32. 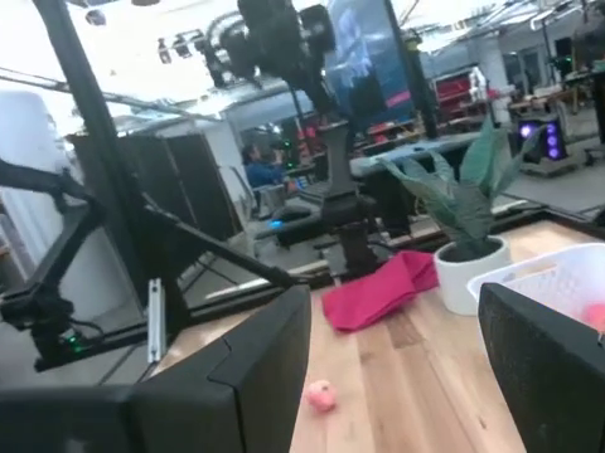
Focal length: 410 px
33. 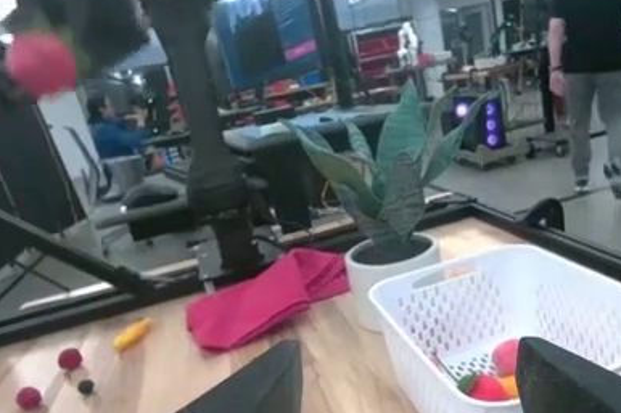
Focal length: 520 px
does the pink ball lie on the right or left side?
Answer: left
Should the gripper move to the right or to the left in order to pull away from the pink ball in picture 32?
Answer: left
